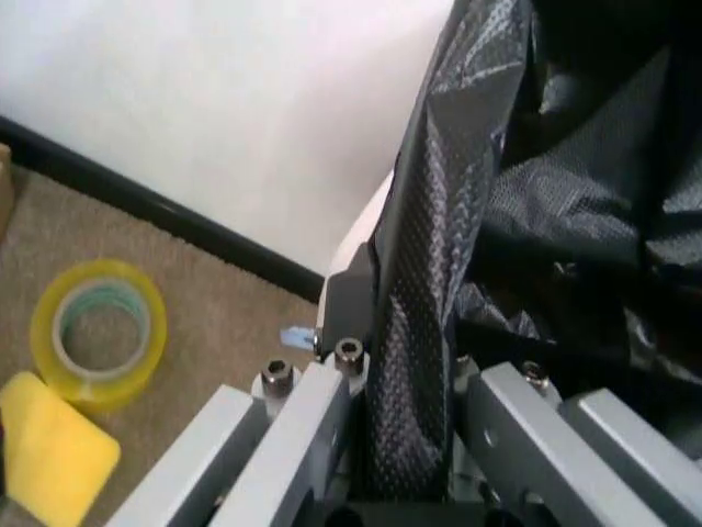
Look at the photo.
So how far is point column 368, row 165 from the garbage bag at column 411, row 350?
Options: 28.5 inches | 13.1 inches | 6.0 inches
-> 13.1 inches
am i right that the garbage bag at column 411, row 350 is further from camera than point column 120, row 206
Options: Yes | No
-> No
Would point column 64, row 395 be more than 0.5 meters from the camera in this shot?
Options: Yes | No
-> No
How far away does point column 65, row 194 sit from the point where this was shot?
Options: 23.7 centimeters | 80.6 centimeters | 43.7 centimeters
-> 43.7 centimeters
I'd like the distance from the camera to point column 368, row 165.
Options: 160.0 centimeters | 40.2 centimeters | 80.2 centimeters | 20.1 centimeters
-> 40.2 centimeters
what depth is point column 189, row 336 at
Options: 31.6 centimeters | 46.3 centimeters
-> 46.3 centimeters
